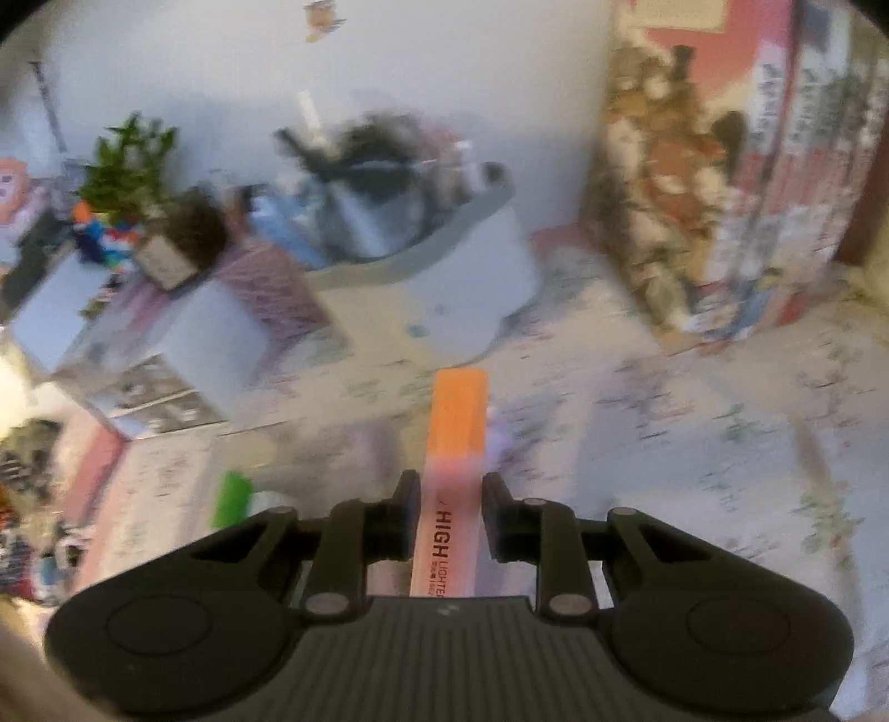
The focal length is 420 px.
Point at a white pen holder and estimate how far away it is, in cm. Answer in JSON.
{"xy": [433, 304], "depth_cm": 22.7}
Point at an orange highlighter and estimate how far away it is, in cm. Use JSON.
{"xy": [445, 550], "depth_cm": 12.5}
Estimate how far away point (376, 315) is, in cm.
24.5
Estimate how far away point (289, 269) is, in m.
0.320
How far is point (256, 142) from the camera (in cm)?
28.4
